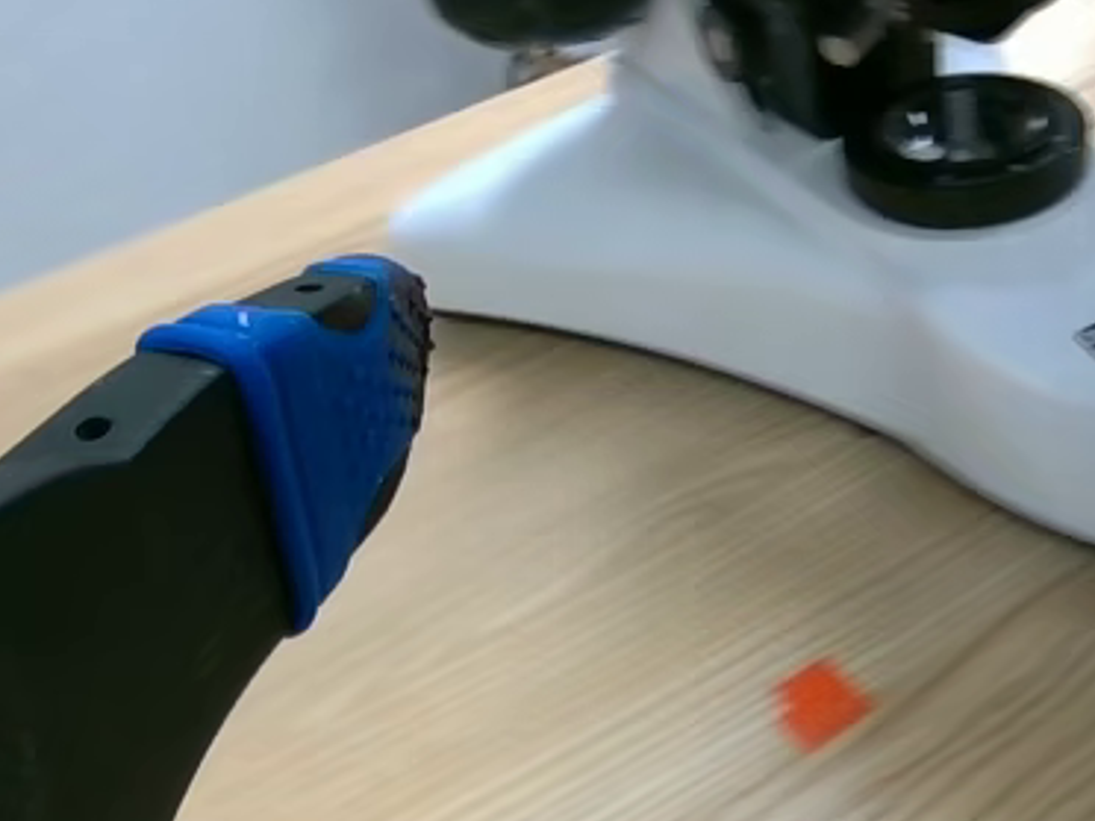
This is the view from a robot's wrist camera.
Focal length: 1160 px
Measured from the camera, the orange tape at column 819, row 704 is 27.0 cm away.
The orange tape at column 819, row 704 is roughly 1.9 cm across.
